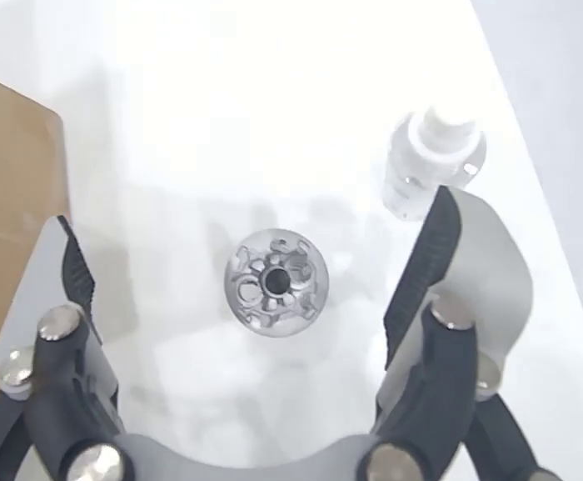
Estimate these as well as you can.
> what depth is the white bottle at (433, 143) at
15.0 centimeters.
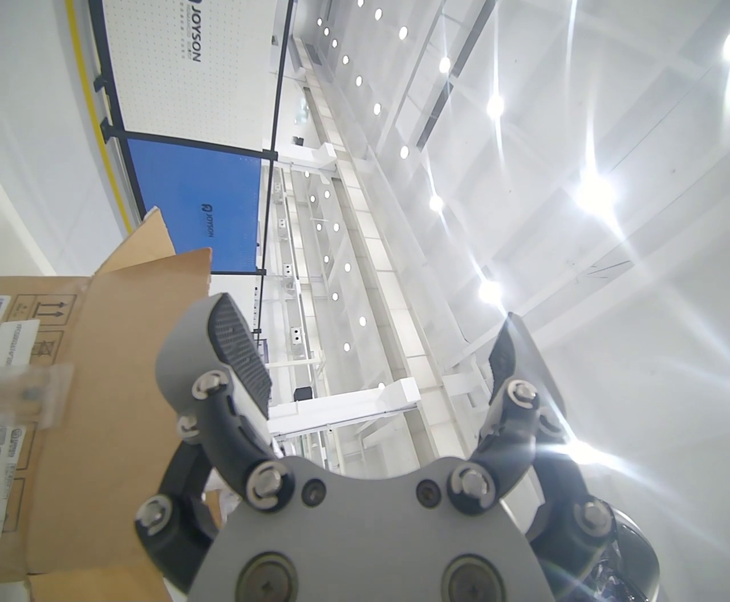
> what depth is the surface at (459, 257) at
600.3 centimeters.
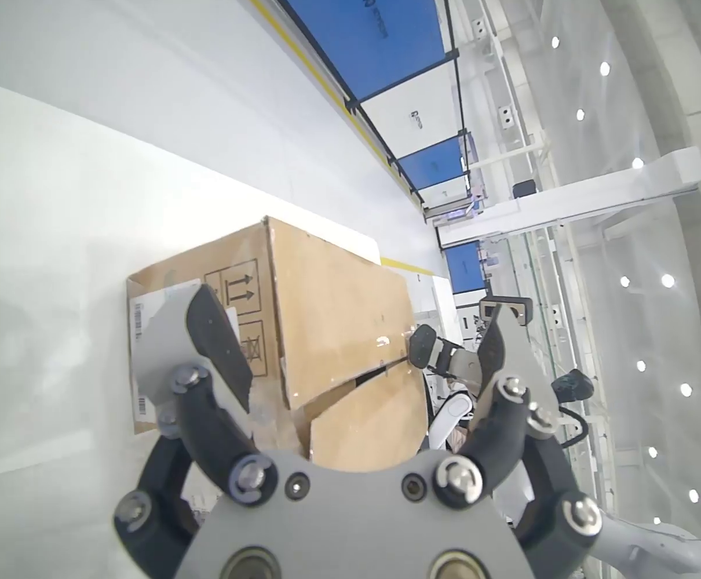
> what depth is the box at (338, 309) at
22.6 centimeters.
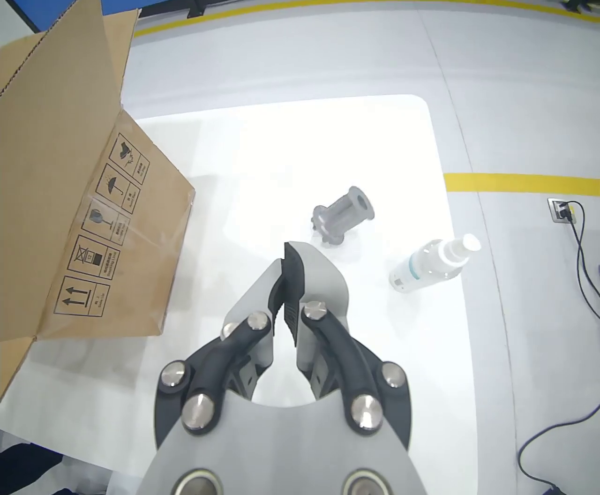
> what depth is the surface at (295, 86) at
124.5 centimeters.
